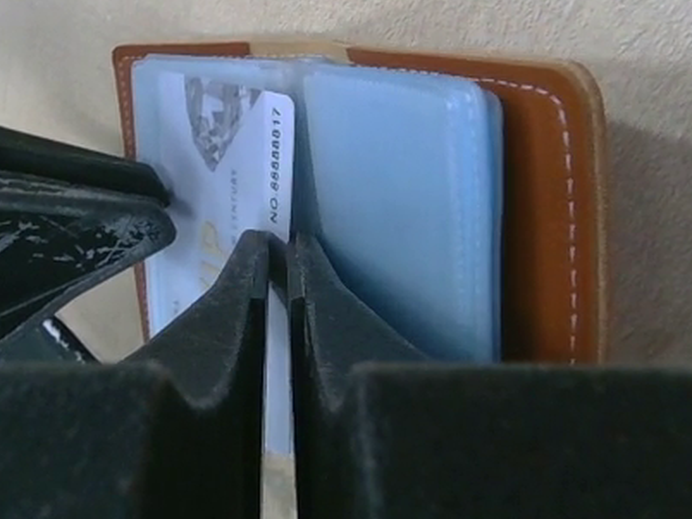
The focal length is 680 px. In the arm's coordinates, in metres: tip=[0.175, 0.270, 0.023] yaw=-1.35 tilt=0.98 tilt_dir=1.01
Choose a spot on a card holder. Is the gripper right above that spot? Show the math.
Card holder: pixel (555, 128)
Where the gripper would land: (322, 230)
Error right in the picture ≈ 0.060 m
Error up in the picture ≈ 0.036 m
Picture right, in the arm's axes = (cos(yaw), sin(yaw)) = (cos(-1.35), sin(-1.35)) = (0.219, -0.976)
Picture up, in the arm's axes = (-sin(yaw), cos(yaw)) = (0.976, 0.219)
Move = error right · picture right + error up · picture up = 0.060 · (0.219, -0.976) + 0.036 · (0.976, 0.219) = (0.048, -0.051) m
New position = tip + move = (0.175, 0.270) + (0.048, -0.051) = (0.223, 0.219) m
Distance to move = √(0.048² + (-0.051)²) = 0.070 m
Lined up (within 0.02 m)? 0.070 ≥ 0.02, so no
